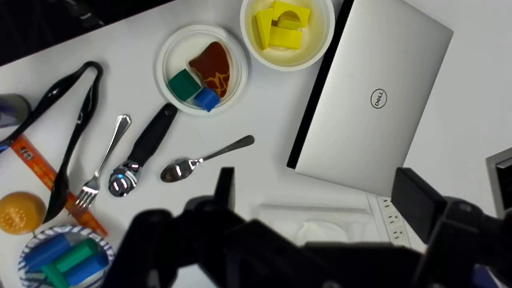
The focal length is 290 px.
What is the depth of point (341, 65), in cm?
50.0
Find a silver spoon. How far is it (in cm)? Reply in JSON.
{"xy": [178, 170], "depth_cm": 52.4}
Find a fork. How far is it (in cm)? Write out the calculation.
Position in the image: (89, 191)
Opposite edges: (77, 215), (128, 115)
Apparent span = √((128 − 77)² + (215 − 115)²) = 112 px
Real span ≈ 19.1 cm
Distance from the camera = focal length × real span ÷ apparent span = 290 × 19.1 ÷ 112 = 49.5 cm
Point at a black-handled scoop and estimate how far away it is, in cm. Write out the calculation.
Position in the image: (125, 175)
Opposite edges: (114, 195), (168, 103)
Apparent span = √((168 − 114)² + (195 − 103)²) = 107 px
Real span ≈ 18.5 cm
Distance from the camera = focal length × real span ÷ apparent span = 290 × 18.5 ÷ 107 = 50.1 cm
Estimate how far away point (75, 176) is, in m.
0.499
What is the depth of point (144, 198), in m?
0.535
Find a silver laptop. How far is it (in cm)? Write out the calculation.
Position in the image: (385, 56)
Opposite edges: (318, 75), (422, 112)
Apparent span = √((422 − 318)² + (112 − 75)²) = 110 px
Real span ≈ 21.2 cm
Distance from the camera = focal length × real span ÷ apparent span = 290 × 21.2 ÷ 110 = 55.9 cm
